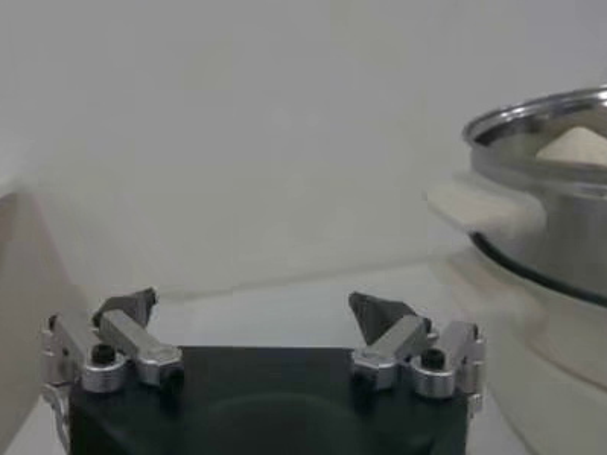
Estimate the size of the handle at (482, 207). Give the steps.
True size ≈ 7.0 cm
Edges: (431, 188), (540, 229)
Apparent size = √((540 − 431)² + (229 − 188)²) = 116 px
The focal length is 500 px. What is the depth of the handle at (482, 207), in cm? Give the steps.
Distance from the camera = focal length × true size ÷ apparent size = 500 × 7.0 ÷ 116 = 30.2 cm
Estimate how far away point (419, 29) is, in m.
0.565
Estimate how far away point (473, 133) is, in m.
0.377
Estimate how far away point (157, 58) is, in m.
0.609
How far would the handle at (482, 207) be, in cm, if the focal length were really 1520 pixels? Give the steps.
Distance from the camera = focal length × true size ÷ apparent size = 1520 × 7.0 ÷ 116 = 91.7 cm
